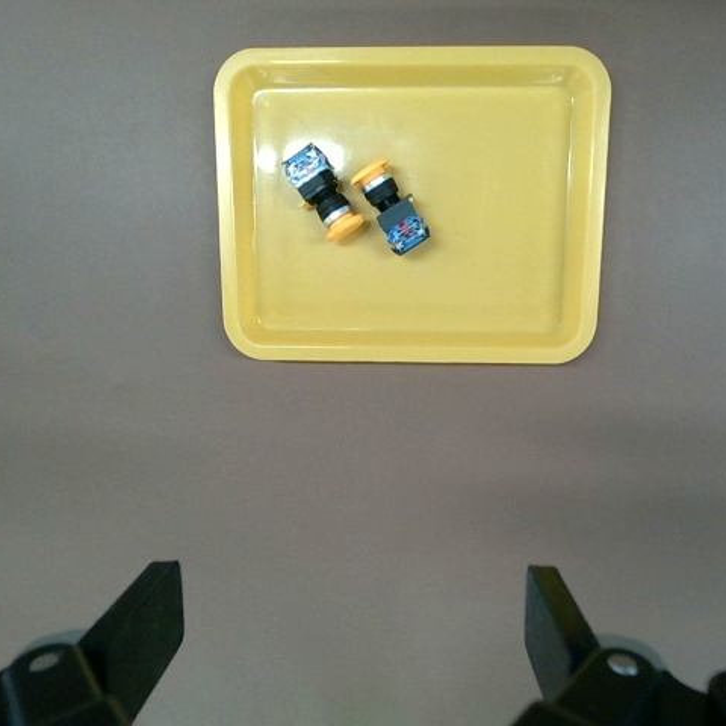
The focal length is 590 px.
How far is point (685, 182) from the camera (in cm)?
51.4
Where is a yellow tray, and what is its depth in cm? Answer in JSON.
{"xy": [490, 135], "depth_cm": 51.6}
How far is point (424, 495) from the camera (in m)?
0.571
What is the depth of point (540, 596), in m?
0.132
